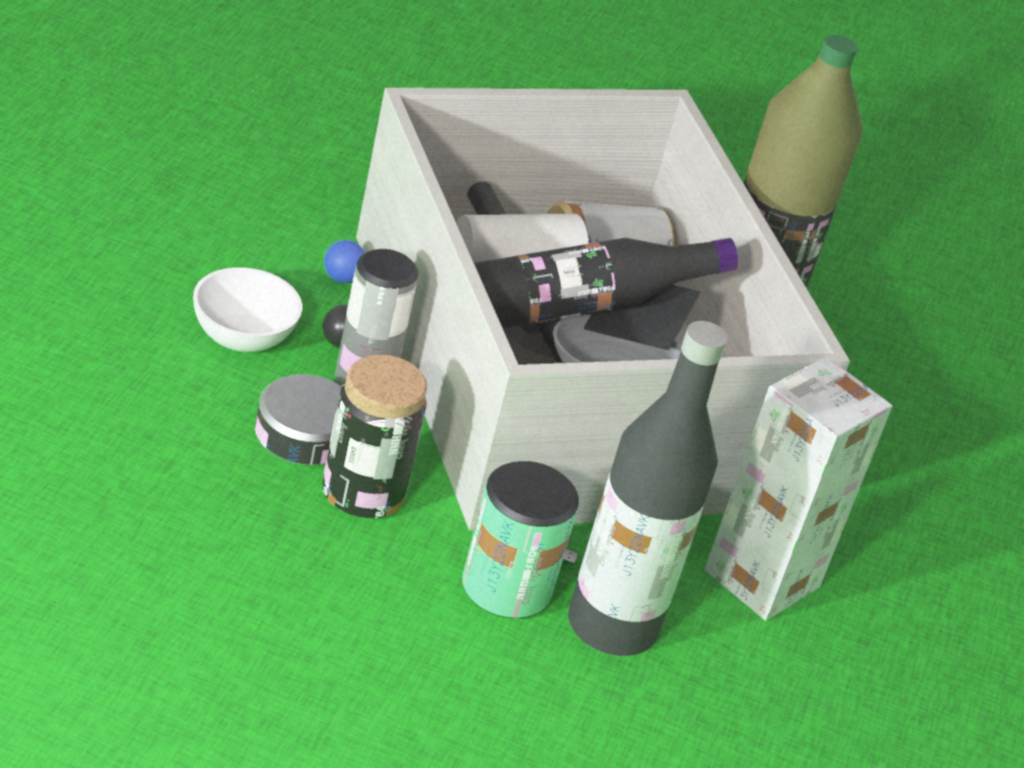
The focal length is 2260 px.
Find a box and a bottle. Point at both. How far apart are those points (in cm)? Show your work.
Box: at (796, 486), depth ≈ 178.1 cm
Bottle: at (650, 507), depth ≈ 169.5 cm
Offset in the image plane ≈ 12.1 cm
Depth offset = 178.1 - 169.5 = 8.6 cm
Straight-line distance = √(offset in the image plane² + depth offset²) = √(12.1² + 8.6²) = 14.8 cm
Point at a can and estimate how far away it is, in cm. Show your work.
Pixel: (298, 418)
Edges: (258, 410), (332, 425)
Size in pixels = √((332 - 258)² + (425 - 410)²) = 76 px
True size ≈ 6.3 cm
Depth = focal length × true size / size in pixels = 2260 × 6.3 / 76 = 187.3 cm
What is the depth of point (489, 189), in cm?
210.8
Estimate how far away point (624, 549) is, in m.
1.727
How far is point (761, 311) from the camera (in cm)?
199.6
